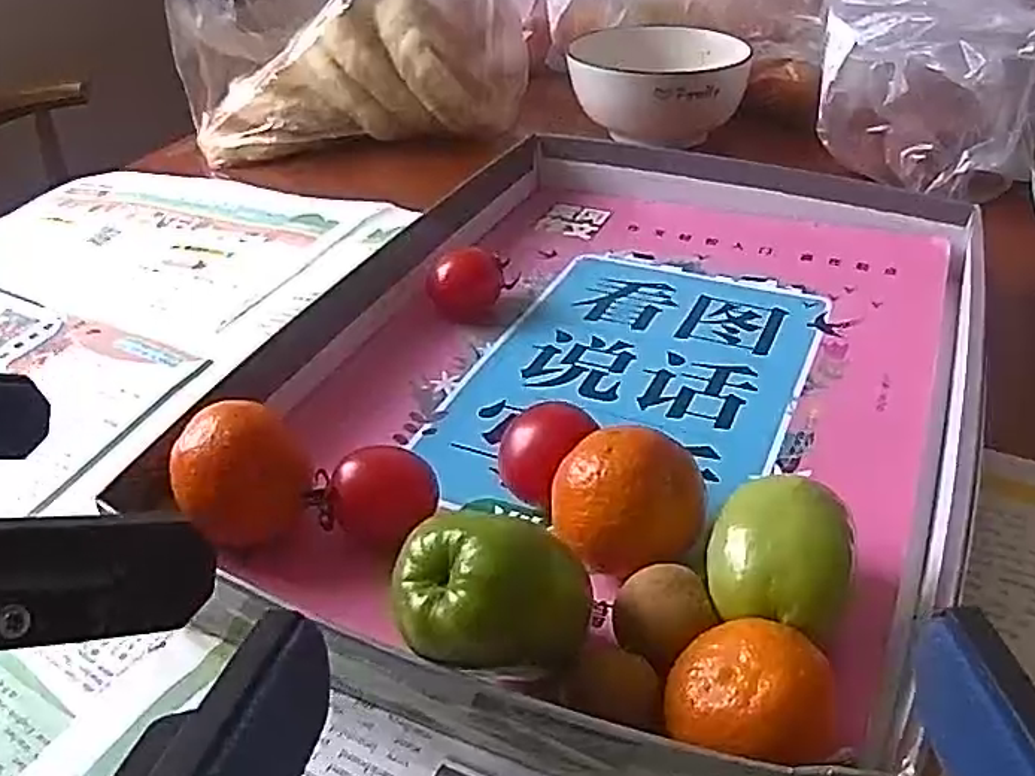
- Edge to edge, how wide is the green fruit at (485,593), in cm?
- 4.4 centimeters
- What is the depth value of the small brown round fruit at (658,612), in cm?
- 21.3 centimeters
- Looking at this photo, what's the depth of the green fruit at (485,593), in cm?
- 18.6 centimeters
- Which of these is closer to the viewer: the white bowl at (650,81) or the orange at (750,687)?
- The orange
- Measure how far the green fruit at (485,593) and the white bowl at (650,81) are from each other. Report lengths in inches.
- 14.8 inches
